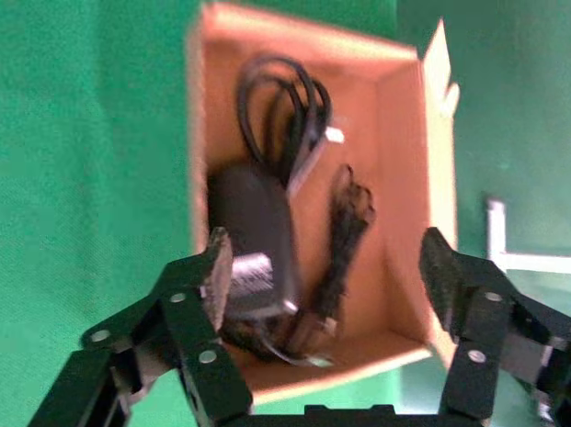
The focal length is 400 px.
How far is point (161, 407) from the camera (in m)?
0.259
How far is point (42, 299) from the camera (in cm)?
23.0
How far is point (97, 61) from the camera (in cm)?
25.4
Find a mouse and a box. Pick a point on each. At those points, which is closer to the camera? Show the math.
Mouse: pixel (249, 210), depth: about 27.4 cm
Box: pixel (395, 98), depth: about 35.6 cm
Compare the depths: 27.4 < 35.6
Closer: mouse
